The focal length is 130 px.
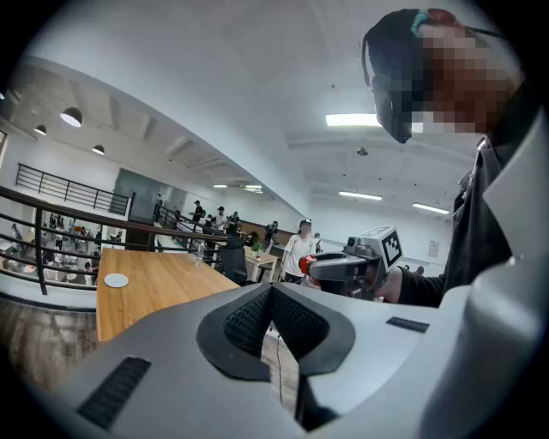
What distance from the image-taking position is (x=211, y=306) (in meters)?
0.06

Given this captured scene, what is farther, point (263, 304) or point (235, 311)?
point (263, 304)

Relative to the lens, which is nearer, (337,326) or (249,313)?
(337,326)

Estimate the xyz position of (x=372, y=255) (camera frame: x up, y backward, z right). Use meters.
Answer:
(-0.059, -0.192, 0.173)

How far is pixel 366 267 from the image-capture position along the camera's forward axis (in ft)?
0.64

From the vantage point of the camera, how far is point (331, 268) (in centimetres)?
19.0

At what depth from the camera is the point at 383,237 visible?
0.19 meters

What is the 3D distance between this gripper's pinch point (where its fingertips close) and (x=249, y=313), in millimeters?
44

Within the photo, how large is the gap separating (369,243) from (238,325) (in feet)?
0.81

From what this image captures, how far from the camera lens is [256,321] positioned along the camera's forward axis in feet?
0.26

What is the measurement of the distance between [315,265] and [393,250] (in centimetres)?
15.2

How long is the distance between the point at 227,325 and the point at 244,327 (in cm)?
1.8

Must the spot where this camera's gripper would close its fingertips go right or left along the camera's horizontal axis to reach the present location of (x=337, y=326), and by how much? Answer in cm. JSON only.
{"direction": "right", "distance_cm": 2.2}

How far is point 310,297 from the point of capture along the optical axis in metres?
0.08

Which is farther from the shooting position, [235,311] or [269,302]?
[269,302]

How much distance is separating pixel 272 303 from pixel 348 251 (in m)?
0.22

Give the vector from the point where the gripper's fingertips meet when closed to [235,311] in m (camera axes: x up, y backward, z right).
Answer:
(0.002, 0.046, -0.030)

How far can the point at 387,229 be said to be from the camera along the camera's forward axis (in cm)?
20.4

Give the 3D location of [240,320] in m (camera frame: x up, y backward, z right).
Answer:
(-0.060, -0.067, -0.020)

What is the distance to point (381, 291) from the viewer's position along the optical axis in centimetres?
20.3

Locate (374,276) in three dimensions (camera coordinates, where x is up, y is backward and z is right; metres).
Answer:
(-0.095, -0.184, 0.175)

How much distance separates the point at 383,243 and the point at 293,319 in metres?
0.21

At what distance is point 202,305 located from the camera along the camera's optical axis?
2.47 inches

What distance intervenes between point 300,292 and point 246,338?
49 millimetres
